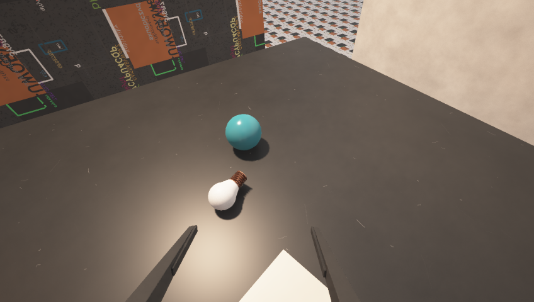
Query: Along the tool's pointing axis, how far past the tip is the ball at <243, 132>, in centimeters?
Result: 12.8cm.
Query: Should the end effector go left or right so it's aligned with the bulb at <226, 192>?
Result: Left.
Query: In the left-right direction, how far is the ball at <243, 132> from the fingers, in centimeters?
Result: Left: 2.0cm.
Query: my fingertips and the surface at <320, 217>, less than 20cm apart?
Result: Yes.
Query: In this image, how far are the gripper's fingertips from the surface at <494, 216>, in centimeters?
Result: 22.5cm.
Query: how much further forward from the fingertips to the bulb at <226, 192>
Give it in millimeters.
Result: 74mm.
